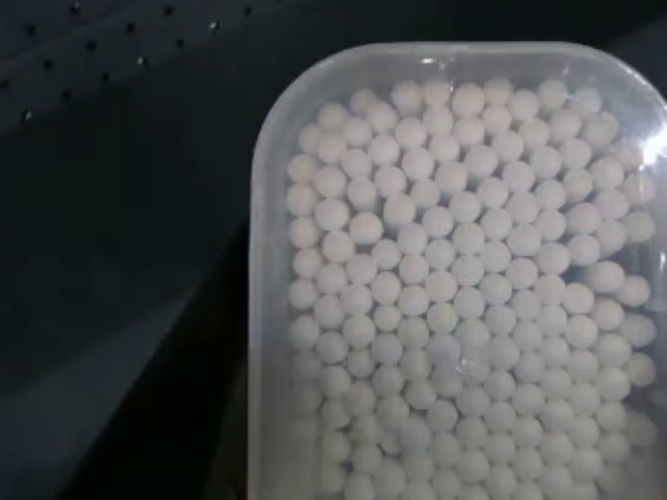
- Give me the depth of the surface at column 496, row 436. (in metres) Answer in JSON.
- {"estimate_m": 0.098}
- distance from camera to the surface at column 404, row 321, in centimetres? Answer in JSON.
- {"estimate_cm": 10.0}
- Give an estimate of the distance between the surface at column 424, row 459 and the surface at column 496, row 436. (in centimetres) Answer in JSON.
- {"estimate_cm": 1.2}
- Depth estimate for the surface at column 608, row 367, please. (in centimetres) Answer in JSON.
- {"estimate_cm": 9.7}
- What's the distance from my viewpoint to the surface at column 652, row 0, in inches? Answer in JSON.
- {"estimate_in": 17.7}
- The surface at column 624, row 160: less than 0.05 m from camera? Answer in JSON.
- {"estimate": false}
